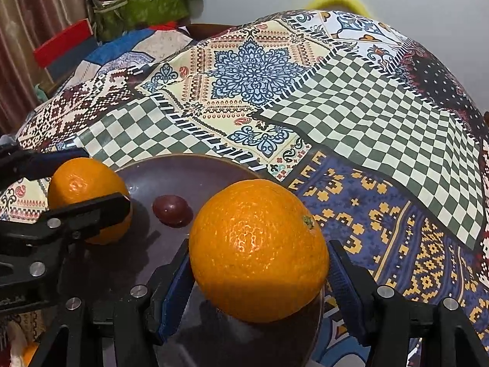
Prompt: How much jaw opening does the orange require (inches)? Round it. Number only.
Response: 2

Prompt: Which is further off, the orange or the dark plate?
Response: dark plate

